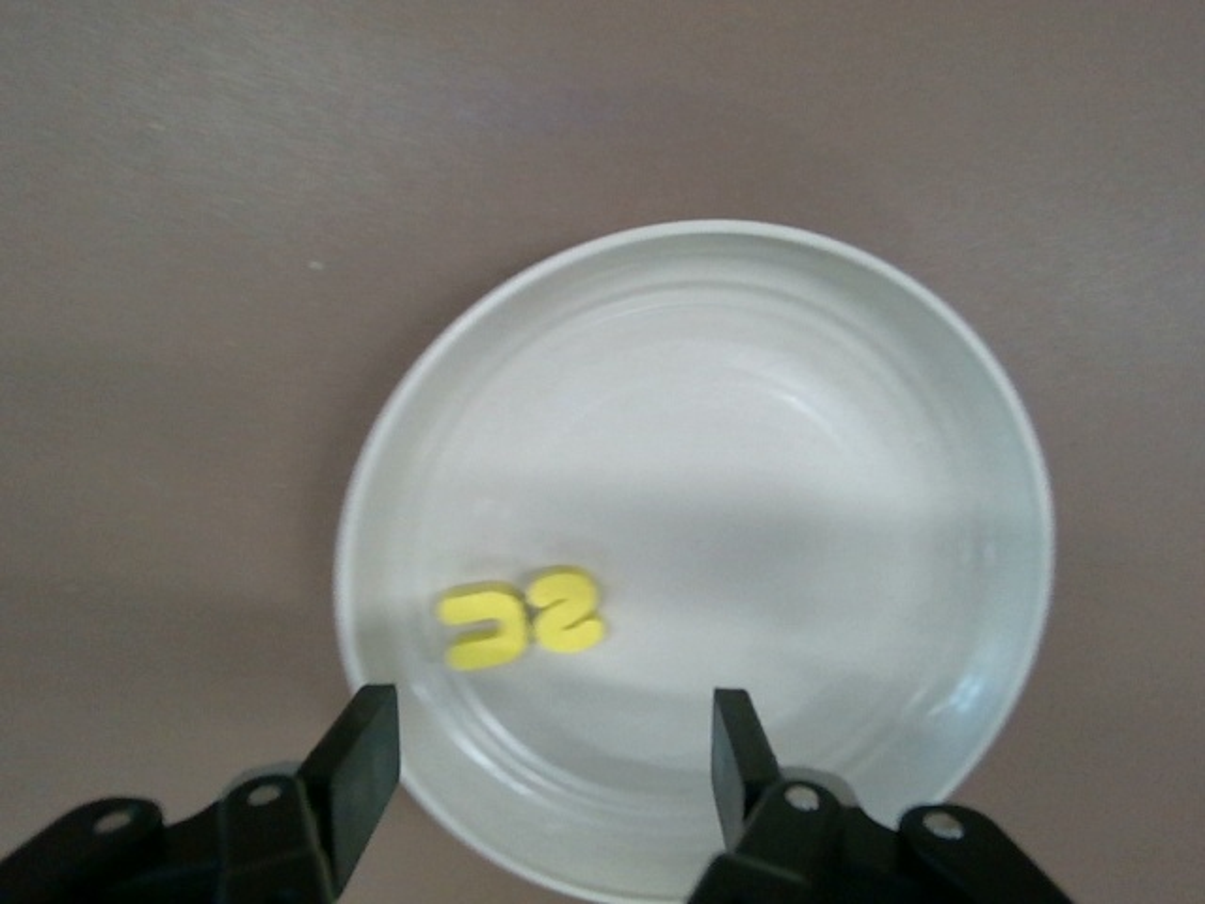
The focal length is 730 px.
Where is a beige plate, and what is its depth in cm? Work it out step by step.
Pixel: (789, 469)
Opposite edges: (348, 680), (1030, 424)
Apparent span = √((1030 - 348)² + (680 - 424)²) = 728 px
Real span ≈ 19.7 cm
Distance = focal length · real span / apparent span = 730 · 19.7 / 728 = 19.8 cm
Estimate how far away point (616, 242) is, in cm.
18.2
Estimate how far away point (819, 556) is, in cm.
22.4
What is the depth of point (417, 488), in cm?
20.3
